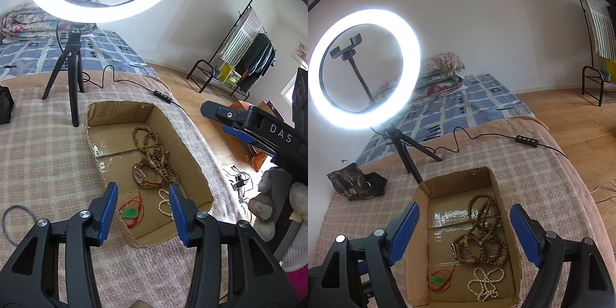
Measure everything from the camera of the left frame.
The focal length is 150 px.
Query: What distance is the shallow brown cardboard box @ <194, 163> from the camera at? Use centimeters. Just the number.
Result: 28.4
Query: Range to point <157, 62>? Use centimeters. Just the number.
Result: 164.6
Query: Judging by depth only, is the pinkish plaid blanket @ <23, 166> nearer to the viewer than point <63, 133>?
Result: yes
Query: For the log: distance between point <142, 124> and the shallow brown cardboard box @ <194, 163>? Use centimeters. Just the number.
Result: 16.1
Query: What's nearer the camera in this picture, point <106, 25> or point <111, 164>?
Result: point <111, 164>
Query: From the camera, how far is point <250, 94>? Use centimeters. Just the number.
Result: 227.0
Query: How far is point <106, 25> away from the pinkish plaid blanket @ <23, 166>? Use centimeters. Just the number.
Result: 154.2
